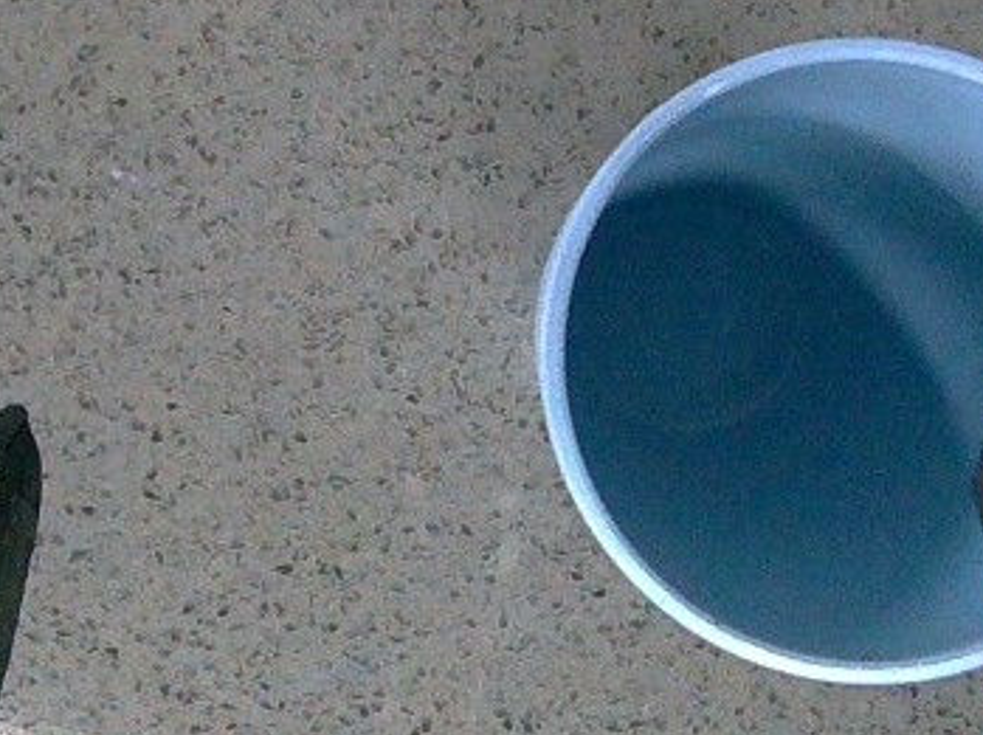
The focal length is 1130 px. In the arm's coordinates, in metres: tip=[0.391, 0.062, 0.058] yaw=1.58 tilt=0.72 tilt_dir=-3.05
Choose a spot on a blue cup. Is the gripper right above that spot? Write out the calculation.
Blue cup: at (778, 401)
Going straight down, the gripper lands at: (467, 444)
Error right in the picture: about 0.065 m
Error up in the picture: about 0.009 m
Picture right, in the arm's axes = (cos(yaw), sin(yaw)) = (cos(1.58), sin(1.58)) = (-0.009, 1.000)
Picture up, in the arm's axes = (-sin(yaw), cos(yaw)) = (-1.000, -0.009)
Move = error right * picture right + error up * picture up = 0.065 * (-0.009, 1.000) + 0.009 * (-1.000, -0.009) = (-0.010, 0.065) m
Goal = tip + move = (0.391, 0.062) + (-0.010, 0.065) = (0.381, 0.127) m
Distance to move = sqrt((-0.010)^2 + 0.065^2) = 0.066 m
Lined up (within 0.02 m)? 0.066 >= 0.02, so no
